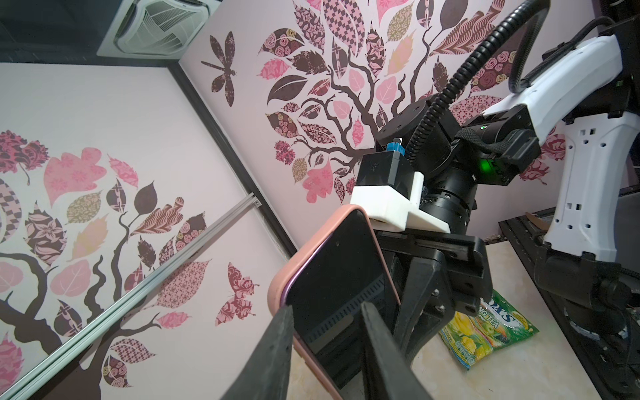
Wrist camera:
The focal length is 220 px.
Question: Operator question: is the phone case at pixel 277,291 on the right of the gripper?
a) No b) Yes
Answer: a

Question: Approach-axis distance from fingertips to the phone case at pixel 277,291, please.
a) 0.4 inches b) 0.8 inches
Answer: a

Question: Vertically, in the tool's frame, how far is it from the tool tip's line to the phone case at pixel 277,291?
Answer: 0.2 inches up

